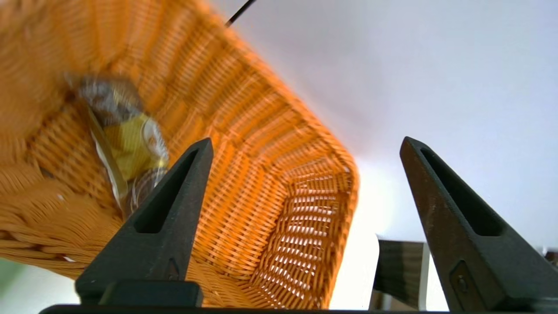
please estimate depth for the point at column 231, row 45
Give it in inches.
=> The camera is 9.3 inches from the point at column 231, row 45.
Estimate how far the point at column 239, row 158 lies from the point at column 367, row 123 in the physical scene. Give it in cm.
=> 13.8 centimeters
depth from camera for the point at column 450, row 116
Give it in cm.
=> I'd say 23.2 centimeters.
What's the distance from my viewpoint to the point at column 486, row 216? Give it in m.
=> I'd say 0.079 meters.
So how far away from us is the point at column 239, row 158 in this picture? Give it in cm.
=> Somewhere near 30.8 centimeters.
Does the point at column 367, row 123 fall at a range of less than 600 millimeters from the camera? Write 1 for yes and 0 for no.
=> 1
